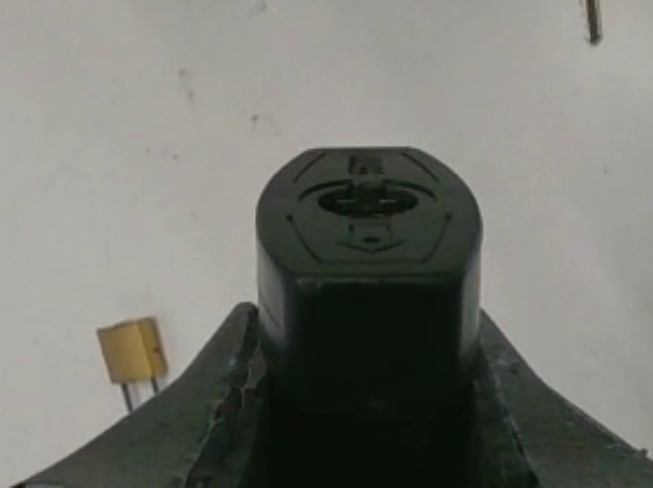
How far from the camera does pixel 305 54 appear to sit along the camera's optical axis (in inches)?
13.45

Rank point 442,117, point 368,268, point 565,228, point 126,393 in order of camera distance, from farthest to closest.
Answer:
point 126,393
point 442,117
point 565,228
point 368,268

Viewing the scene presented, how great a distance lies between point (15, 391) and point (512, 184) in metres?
0.306

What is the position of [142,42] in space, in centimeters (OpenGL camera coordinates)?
(-7.8, 8.6, -39.2)

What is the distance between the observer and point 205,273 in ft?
1.277

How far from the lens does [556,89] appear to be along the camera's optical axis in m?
0.285

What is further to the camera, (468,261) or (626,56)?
(626,56)

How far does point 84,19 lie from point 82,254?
4.27 inches

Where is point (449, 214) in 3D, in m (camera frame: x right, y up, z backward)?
(0.016, 0.004, -0.116)

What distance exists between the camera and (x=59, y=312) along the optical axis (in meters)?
0.453

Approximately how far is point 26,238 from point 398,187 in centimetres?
36.9

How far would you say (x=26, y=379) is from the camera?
0.478 metres

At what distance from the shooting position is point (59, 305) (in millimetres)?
452

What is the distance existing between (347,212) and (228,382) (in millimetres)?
27

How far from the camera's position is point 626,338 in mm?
283

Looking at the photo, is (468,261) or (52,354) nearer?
(468,261)

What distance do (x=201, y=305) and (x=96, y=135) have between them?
0.308 ft

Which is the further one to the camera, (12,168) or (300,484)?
(12,168)

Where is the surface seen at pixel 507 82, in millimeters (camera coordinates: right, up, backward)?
(59, 53, -294)

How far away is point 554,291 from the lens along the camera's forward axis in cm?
29.6

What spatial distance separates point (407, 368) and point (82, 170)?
351mm

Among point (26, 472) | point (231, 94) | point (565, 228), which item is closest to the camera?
point (565, 228)

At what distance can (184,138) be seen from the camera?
1.264 ft
